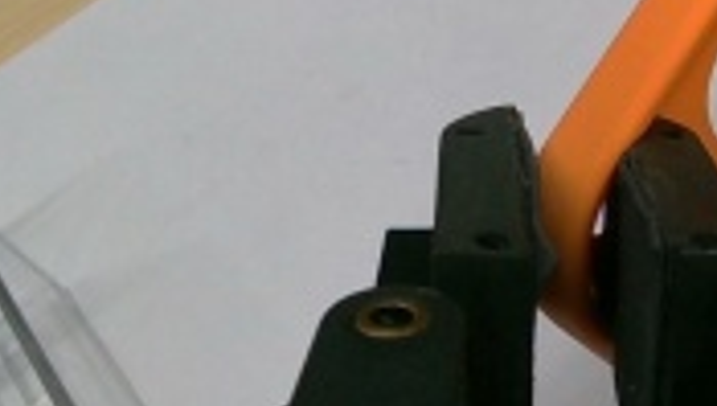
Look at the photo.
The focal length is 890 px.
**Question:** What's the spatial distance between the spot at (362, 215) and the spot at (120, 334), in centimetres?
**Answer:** 9.0 cm

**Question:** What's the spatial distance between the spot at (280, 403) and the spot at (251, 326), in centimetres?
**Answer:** 3.1 cm

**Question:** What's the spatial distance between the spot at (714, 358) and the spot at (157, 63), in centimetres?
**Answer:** 34.6 cm

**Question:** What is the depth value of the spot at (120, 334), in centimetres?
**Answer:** 31.6 cm

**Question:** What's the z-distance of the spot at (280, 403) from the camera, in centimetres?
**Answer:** 28.2 cm

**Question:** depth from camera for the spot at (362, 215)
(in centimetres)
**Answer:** 31.3 cm

